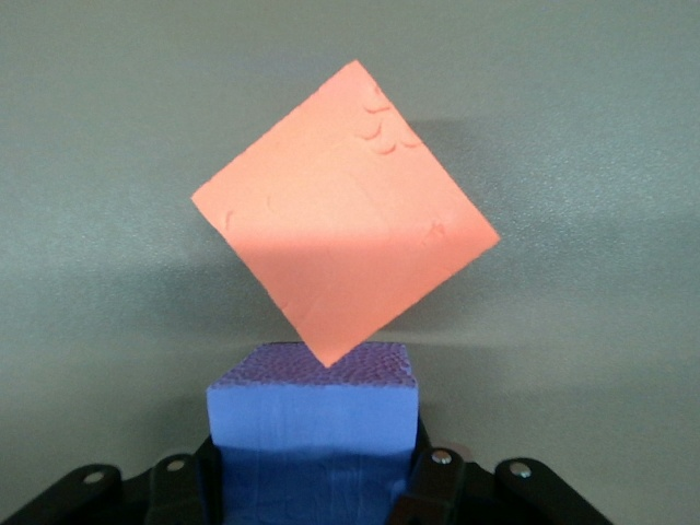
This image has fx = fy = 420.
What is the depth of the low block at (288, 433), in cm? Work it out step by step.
Physical span: about 5.9 cm
Edge pixels: (210, 433), (417, 433)
Span in pixels = 417 - 210 = 207 px
Distance = focal length * physical span / span in pixels = 420 * 5.9 / 207 = 12.0 cm
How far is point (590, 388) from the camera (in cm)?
16.4
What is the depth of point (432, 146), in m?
0.167
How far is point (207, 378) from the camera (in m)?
0.181
